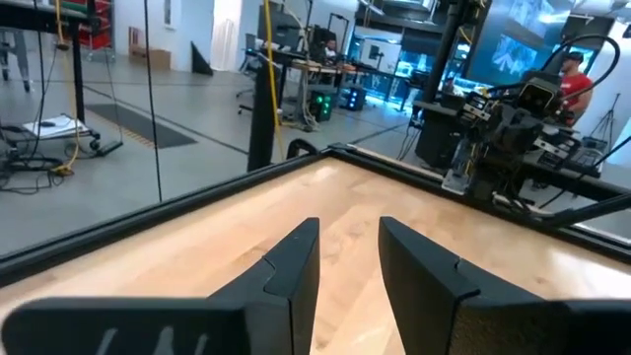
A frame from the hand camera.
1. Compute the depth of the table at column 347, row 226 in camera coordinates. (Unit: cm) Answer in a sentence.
The table at column 347, row 226 is at a depth of 51.4 cm.
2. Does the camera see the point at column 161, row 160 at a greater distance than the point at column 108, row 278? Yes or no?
Yes.
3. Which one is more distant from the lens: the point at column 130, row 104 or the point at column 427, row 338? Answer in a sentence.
In terms of distance to the camera, between the point at column 130, row 104 and the point at column 427, row 338 the larger belongs to the point at column 130, row 104.
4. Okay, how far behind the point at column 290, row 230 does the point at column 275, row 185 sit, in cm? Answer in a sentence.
The camera's distance to the point at column 275, row 185 is greater than its distance to the point at column 290, row 230 by 12.7 cm.
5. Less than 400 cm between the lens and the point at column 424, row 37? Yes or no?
No.
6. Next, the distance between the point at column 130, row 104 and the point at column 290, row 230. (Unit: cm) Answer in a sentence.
The actual distance between the point at column 130, row 104 and the point at column 290, row 230 is close to 436.5 cm.
